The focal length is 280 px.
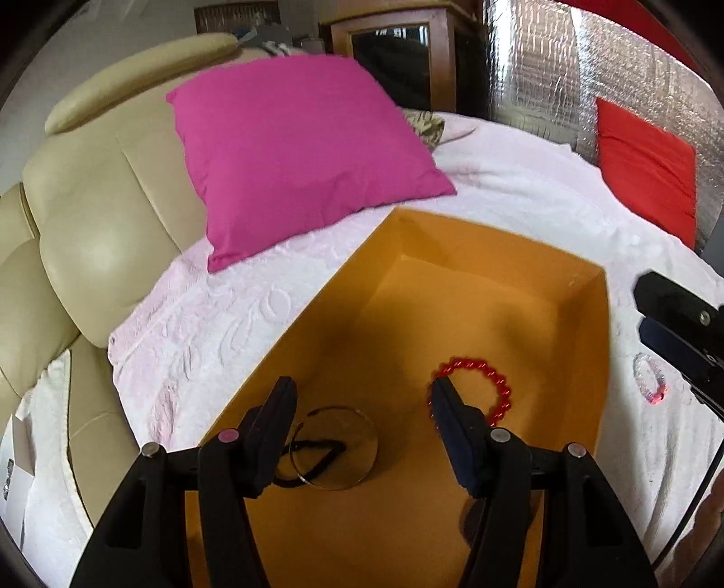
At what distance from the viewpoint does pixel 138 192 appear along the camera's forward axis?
294 mm

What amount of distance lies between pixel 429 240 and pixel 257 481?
241 mm

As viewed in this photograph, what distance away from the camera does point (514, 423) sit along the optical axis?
159 mm

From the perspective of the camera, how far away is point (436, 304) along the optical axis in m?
0.239

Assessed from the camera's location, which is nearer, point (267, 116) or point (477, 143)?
point (267, 116)

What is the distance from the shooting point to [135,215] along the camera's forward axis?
0.297m

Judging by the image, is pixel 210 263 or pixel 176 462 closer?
pixel 176 462

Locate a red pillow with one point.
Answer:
(643, 163)

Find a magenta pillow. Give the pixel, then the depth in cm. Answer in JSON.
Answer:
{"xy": [299, 154], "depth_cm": 30.4}

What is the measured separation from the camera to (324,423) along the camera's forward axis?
7.21 inches

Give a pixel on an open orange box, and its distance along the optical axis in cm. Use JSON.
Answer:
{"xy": [453, 235], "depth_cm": 23.4}

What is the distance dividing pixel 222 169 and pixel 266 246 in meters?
0.120

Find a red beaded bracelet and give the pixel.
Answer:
[493, 380]

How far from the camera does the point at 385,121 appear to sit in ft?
1.181

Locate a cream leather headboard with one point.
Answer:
(100, 217)

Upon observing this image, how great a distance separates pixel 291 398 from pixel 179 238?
371mm

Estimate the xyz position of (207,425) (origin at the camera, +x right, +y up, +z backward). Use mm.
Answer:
(-134, -100, -201)

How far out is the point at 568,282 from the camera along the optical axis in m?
0.189

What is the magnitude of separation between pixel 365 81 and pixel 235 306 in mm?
435

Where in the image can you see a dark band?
[337,448]

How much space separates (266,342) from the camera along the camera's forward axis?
245 mm

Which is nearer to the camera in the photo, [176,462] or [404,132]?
[176,462]

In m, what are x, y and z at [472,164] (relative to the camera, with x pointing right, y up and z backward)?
(0.213, 0.280, -0.450)
